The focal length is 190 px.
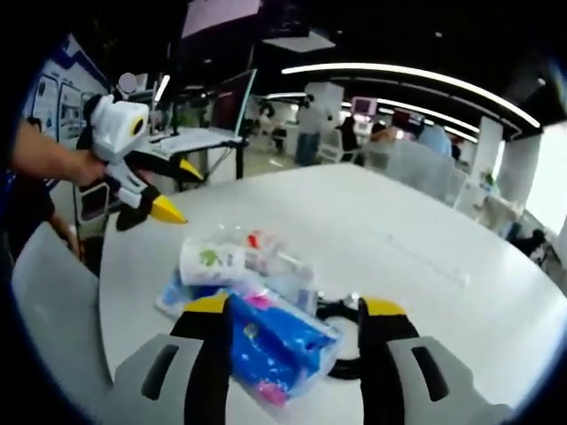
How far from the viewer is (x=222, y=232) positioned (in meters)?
0.37

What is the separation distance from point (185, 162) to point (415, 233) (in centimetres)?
55.6

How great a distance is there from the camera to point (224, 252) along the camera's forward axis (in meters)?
0.22

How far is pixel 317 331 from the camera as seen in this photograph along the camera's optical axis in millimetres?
168

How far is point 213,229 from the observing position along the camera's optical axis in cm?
37.4

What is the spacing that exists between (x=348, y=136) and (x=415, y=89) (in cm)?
339.0

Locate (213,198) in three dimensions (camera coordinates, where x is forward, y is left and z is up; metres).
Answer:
(0.496, 0.222, 0.047)

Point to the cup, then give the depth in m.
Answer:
(211, 261), 0.208 m

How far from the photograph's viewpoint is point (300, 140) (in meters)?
3.46

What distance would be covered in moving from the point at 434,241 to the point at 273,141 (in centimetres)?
449.3

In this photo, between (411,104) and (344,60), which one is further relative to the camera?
(411,104)

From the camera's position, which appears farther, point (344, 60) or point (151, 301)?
point (344, 60)

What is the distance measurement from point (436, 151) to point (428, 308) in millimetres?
1073

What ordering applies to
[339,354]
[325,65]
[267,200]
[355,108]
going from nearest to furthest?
[339,354], [267,200], [355,108], [325,65]

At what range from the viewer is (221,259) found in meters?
0.21

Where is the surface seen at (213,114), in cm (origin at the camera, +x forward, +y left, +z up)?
(71.2, 35.4, 45.9)

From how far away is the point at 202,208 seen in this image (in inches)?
17.45

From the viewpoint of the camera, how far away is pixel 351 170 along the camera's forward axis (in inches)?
36.05

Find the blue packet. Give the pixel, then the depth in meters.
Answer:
[276,341], 0.149 meters
